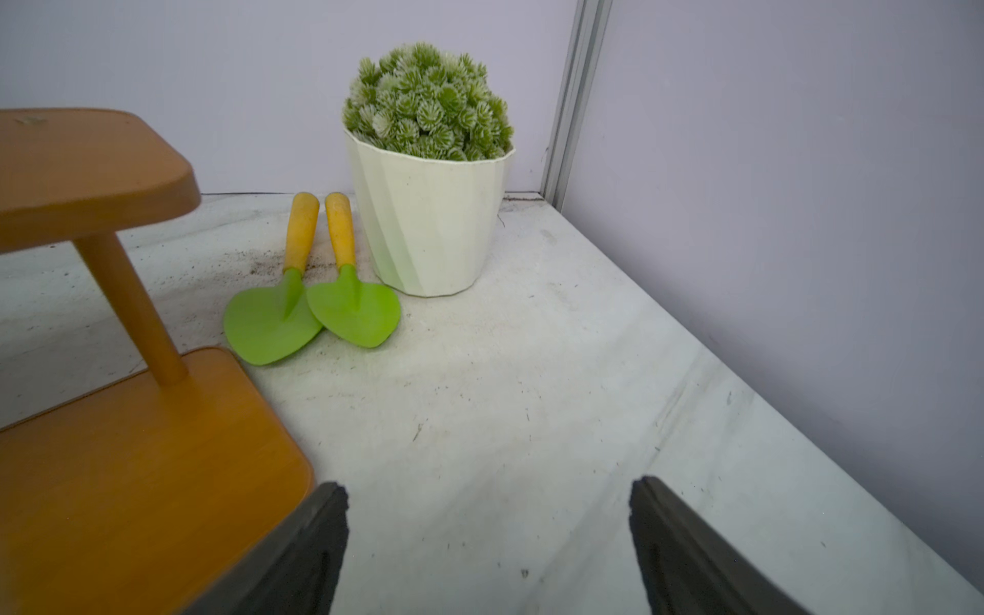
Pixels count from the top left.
Which direction along the image's vertical axis must the gripper shift to point at the potted plant at (426, 212)? Format: JSON Answer: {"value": "up"}
Let me know the depth of the potted plant at (426, 212). I need it in centimeters. Format: JSON Answer: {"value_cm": 25.3}
Work out how far left or right the potted plant at (426, 212) is from the claw. I need it in centimeters. Format: JSON Use signs: + is left. Answer: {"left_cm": 4.6}
